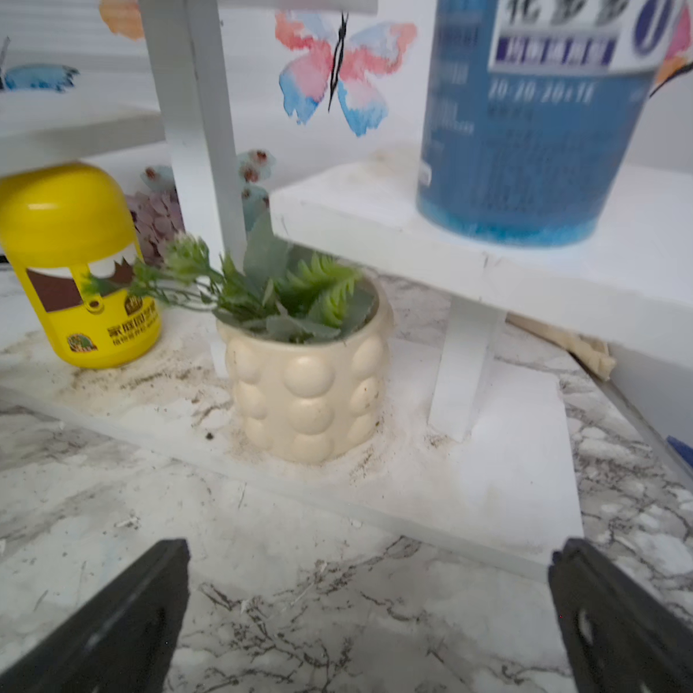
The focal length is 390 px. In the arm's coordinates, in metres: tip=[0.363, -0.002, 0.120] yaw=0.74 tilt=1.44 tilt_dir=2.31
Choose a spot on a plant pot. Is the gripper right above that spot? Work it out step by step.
Plant pot: pixel (309, 397)
Where the gripper would land: below the picture
Error right in the picture ≈ -0.026 m
Error up in the picture ≈ 0.099 m
Picture right, in the arm's axes = (cos(yaw), sin(yaw)) = (cos(0.74), sin(0.74)) = (0.738, 0.674)
Picture up, in the arm's axes = (-sin(yaw), cos(yaw)) = (-0.674, 0.738)
Move = error right * picture right + error up * picture up = -0.026 * (0.738, 0.674) + 0.099 * (-0.674, 0.738) = (-0.086, 0.056) m
New position = tip + move = (0.363, -0.002) + (-0.086, 0.056) = (0.277, 0.054) m
Length of the move = sqrt((-0.086)^2 + 0.056^2) = 0.103 m
Lined up (within 0.02 m)? 0.103 >= 0.02, so no
